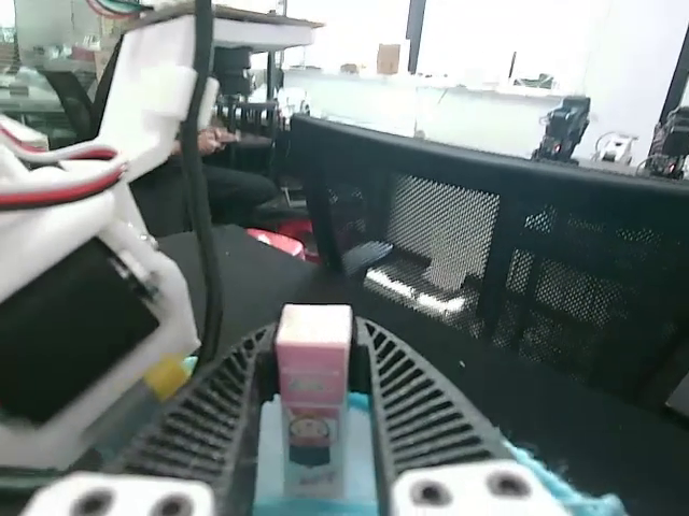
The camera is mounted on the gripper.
Q: For this image, determine the depth of pixel 562,68. In inches, please.
A: 89.8
Q: What's the range from the camera to pixel 488,493 in inches?
A: 2.9
Q: How do pixel 392,430 and pixel 461,51 compare, which is closer to the camera?
A: pixel 392,430
Q: What's the z-distance of pixel 305,340 from the camera in inches?
A: 4.6
